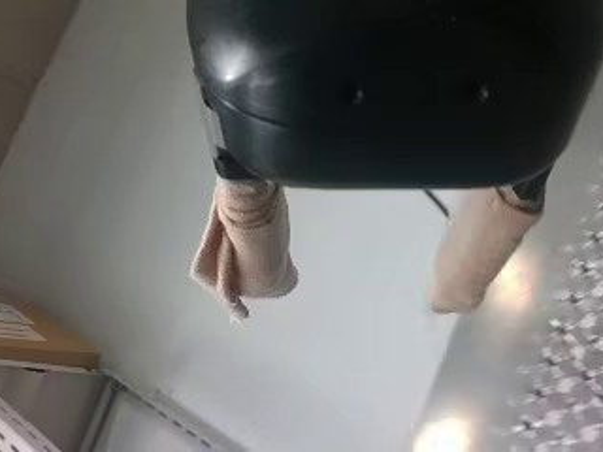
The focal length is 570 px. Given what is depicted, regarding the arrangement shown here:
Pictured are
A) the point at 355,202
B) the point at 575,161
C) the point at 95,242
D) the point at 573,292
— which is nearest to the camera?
the point at 573,292

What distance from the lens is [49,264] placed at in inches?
70.03

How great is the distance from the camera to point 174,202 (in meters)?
1.57

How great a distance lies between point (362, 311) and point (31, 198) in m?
1.30

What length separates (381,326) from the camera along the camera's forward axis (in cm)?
116.9

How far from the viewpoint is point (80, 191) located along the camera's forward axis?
1822 millimetres

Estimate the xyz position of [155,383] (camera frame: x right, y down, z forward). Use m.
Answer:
(-0.357, 0.386, 1.418)

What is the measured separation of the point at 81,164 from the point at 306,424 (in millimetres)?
1149

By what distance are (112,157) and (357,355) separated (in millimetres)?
1037

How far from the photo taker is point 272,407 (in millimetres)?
1240

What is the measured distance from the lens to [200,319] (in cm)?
140.7

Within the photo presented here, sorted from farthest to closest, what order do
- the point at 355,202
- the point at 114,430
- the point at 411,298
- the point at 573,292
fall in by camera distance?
the point at 114,430 > the point at 355,202 > the point at 411,298 > the point at 573,292

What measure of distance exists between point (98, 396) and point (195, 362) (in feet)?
0.93

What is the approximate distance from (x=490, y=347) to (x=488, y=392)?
2.7 cm

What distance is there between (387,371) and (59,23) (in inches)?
72.62

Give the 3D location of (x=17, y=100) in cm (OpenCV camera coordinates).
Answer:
(-102.6, -45.3, 216.3)

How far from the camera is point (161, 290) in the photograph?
1.50 meters

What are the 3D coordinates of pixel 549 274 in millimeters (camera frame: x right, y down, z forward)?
(151, 29, 342)

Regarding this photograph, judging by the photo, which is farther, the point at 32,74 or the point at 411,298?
the point at 32,74

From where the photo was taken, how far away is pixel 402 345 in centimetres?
112.7

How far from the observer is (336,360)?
1198 mm

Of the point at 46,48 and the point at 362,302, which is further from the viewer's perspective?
the point at 46,48

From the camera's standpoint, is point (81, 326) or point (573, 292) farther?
point (81, 326)
